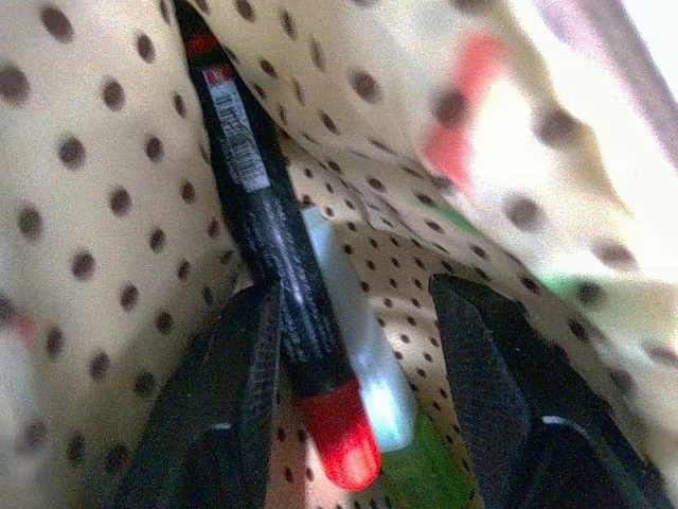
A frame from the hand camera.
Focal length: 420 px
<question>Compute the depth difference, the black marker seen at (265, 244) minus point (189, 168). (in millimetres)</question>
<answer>22 mm</answer>
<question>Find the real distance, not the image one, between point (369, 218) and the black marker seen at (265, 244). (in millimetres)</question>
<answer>31 mm</answer>
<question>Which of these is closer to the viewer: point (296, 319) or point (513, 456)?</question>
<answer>point (513, 456)</answer>
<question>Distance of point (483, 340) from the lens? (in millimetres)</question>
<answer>73 mm</answer>
